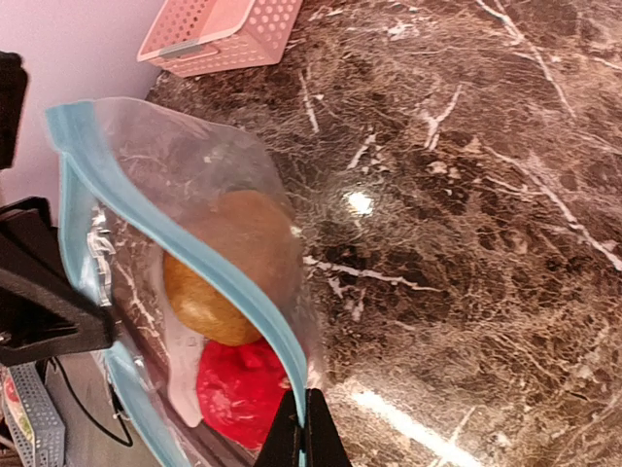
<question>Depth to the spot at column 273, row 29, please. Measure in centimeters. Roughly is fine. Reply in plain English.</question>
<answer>The distance from the camera to the spot at column 273, row 29 is 33 cm.</answer>
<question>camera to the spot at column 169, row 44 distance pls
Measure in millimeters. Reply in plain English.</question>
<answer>Looking through the camera, the spot at column 169, row 44 is about 416 mm away.</answer>
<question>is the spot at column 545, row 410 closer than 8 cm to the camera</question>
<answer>No</answer>
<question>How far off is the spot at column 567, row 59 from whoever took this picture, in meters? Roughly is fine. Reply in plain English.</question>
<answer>Seen from the camera, the spot at column 567, row 59 lies at a depth of 0.20 m.</answer>
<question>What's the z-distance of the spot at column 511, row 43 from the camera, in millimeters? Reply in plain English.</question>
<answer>The z-distance from the camera to the spot at column 511, row 43 is 231 mm.</answer>
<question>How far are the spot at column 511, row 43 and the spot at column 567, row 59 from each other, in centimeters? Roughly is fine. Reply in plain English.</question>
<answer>Measured in 3D, the distance from the spot at column 511, row 43 to the spot at column 567, row 59 is 6 cm.</answer>
